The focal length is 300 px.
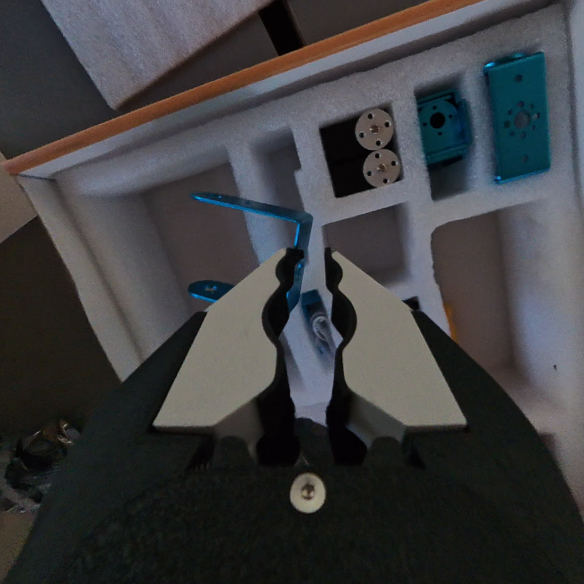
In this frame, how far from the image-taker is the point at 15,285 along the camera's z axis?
11.27 inches

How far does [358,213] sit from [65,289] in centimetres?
26.4

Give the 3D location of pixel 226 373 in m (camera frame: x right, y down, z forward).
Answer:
(-0.015, 0.020, 0.077)

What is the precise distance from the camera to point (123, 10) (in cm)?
21.0

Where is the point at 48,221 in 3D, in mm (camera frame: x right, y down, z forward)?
(-129, -38, 174)

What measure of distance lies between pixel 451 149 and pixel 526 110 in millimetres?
36

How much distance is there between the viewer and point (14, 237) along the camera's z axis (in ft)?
0.89

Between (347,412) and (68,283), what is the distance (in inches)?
11.58

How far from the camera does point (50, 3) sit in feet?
0.70

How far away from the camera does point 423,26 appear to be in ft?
0.42

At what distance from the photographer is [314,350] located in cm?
19.6

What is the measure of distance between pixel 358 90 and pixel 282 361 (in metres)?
0.14

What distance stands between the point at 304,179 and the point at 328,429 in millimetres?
174

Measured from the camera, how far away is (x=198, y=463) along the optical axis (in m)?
0.06

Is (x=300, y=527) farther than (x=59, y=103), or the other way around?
(x=59, y=103)

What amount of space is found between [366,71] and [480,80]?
0.188ft

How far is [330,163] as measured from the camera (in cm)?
16.9

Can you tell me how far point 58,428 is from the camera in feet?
1.01

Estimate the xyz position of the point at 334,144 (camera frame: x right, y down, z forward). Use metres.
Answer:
(0.025, -0.082, 0.164)

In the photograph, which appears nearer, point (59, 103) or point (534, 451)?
point (534, 451)
